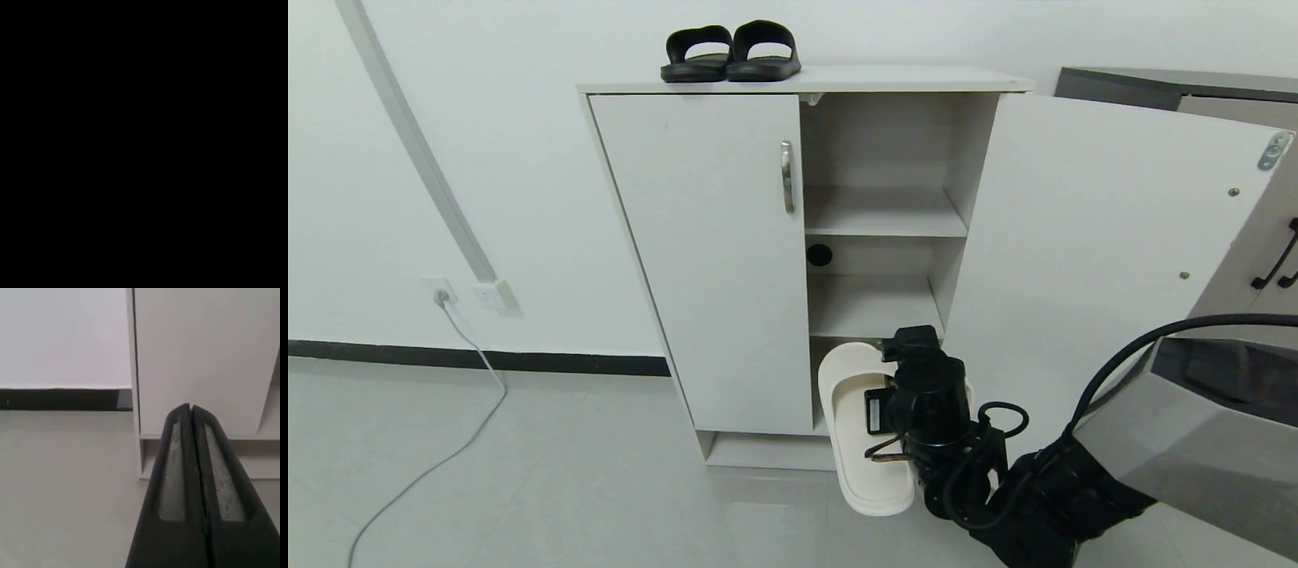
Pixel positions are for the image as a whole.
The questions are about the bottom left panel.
(1) Estimate how far the surface at (27, 304) lies from the surface at (235, 338) in the physical scene.
Solution: 54.3 centimeters
(2) Depth to the surface at (93, 409), please.
Solution: 104.3 centimeters
(3) Estimate how far the surface at (84, 306) lies from the surface at (66, 361) in the physical scene.
Solution: 16.8 centimeters
(4) Determine the distance from the surface at (112, 559) to the surface at (115, 420).
Solution: 42.4 centimeters
(5) Would the surface at (84, 306) be farther from the viewpoint than the surface at (235, 338)?
Solution: yes
(6) Camera-wise, the surface at (27, 304) or the surface at (112, 559), which is closer?
Solution: the surface at (112, 559)
(7) How far back from the lens is the surface at (66, 361)?
Solution: 96.0 centimeters
(8) Depth of the surface at (115, 420) from the viewer?
Solution: 100.1 centimeters
